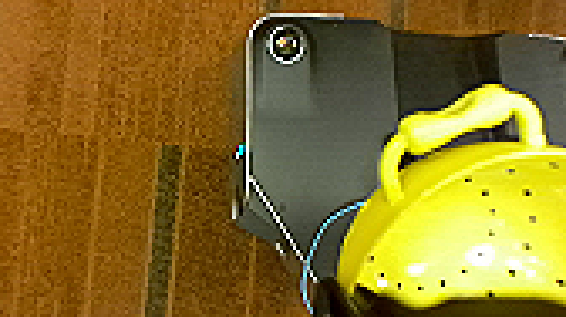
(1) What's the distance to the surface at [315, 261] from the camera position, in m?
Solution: Its depth is about 0.40m.
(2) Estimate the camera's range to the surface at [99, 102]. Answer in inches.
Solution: Estimated at 27in.
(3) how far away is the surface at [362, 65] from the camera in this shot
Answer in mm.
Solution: About 469mm from the camera.
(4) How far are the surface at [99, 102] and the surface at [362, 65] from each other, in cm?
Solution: They're about 57cm apart.
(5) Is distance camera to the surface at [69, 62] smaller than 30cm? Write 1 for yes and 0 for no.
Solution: 0
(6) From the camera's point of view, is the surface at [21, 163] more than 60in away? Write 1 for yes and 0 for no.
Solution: 0
